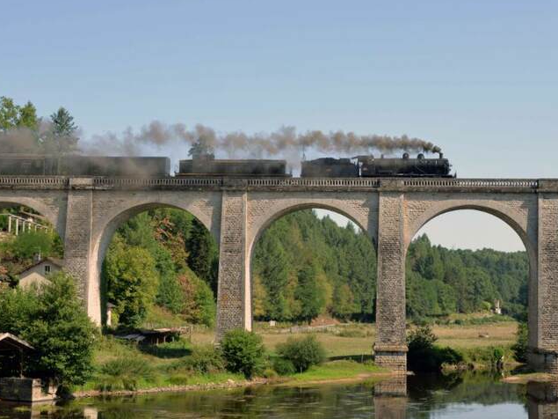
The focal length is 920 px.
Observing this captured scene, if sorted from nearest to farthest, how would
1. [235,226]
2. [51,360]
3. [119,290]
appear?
[51,360], [235,226], [119,290]

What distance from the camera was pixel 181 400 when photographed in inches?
1674

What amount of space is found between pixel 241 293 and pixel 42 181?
13992 millimetres

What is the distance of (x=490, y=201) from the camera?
5353 centimetres

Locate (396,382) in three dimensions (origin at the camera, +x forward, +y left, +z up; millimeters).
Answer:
(50187, -6407, -9394)

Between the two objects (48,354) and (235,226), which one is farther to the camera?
(235,226)

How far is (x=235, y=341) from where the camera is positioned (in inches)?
1924

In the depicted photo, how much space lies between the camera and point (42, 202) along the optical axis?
55.7m

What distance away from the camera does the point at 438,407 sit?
42.2m

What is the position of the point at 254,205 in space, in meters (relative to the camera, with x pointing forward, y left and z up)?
(54.38, 1.45, 0.23)

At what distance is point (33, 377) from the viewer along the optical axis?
135 ft

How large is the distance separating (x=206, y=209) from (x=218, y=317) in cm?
648

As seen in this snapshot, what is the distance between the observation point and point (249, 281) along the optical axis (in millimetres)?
54196

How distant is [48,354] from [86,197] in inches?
629

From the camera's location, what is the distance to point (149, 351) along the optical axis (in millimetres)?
53471

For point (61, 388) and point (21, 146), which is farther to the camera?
point (21, 146)

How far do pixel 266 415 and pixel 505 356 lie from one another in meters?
26.9

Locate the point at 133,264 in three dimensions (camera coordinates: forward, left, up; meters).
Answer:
(65.83, 10.40, -3.92)

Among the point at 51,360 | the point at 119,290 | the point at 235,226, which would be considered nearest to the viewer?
the point at 51,360

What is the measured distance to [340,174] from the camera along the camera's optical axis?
55.5 meters

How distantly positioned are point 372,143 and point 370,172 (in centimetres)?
326

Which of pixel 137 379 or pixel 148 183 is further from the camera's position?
pixel 148 183

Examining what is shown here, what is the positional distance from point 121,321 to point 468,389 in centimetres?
2695
